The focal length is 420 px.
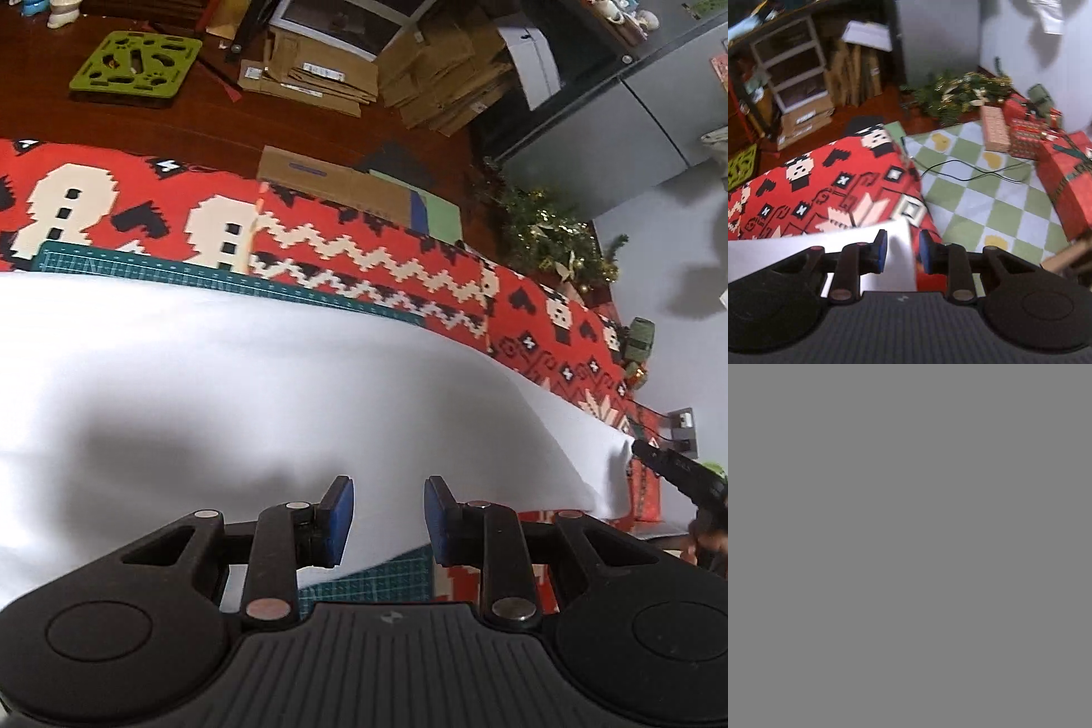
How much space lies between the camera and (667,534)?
0.81m

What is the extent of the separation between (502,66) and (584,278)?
32.80 inches

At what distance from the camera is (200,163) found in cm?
82.5

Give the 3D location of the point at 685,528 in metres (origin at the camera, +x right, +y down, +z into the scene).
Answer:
(0.998, 0.500, 0.941)

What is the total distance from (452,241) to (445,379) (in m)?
0.90

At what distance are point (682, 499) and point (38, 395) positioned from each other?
1.49 meters

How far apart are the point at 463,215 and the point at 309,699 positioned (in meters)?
1.30

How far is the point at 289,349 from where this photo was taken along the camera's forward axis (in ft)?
0.84

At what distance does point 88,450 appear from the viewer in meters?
0.19

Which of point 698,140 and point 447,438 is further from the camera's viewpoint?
point 698,140

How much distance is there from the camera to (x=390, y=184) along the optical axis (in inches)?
41.65

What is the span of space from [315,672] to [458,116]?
4.877ft

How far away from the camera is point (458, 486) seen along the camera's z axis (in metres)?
0.29

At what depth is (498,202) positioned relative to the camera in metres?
1.24

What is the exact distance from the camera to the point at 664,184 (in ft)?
3.93

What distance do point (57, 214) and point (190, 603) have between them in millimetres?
280

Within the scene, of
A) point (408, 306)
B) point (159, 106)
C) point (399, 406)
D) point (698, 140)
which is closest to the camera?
point (399, 406)

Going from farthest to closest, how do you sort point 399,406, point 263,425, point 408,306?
point 408,306 > point 399,406 > point 263,425

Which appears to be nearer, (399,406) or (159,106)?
(399,406)

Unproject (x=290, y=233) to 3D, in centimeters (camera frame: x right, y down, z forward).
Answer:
(-5.6, -9.9, 30.3)

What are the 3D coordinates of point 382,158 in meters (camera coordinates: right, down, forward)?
(0.043, -0.595, 1.103)

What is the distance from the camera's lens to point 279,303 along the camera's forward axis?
0.867 ft
